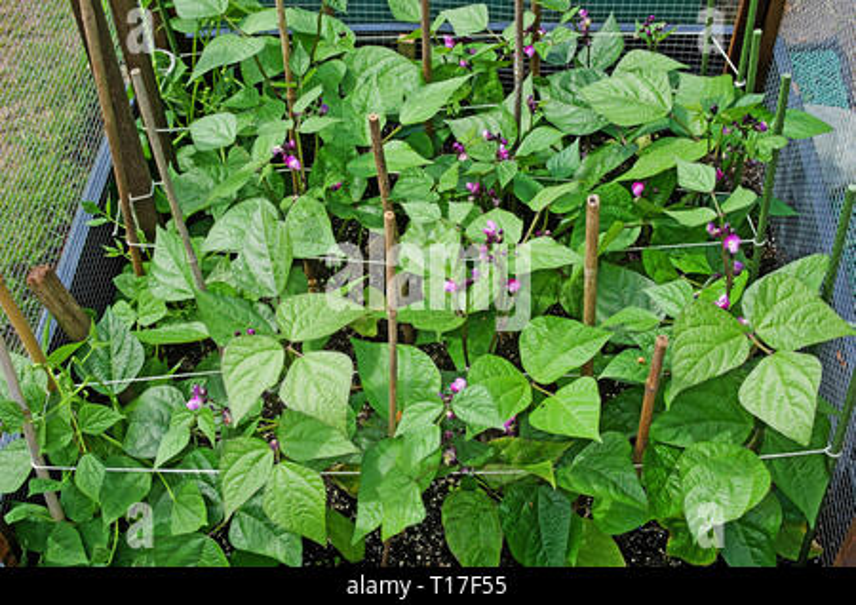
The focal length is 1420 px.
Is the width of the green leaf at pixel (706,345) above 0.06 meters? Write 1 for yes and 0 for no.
1

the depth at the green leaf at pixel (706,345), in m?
1.65

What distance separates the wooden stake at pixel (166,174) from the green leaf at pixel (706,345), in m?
0.68

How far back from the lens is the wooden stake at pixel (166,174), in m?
1.73

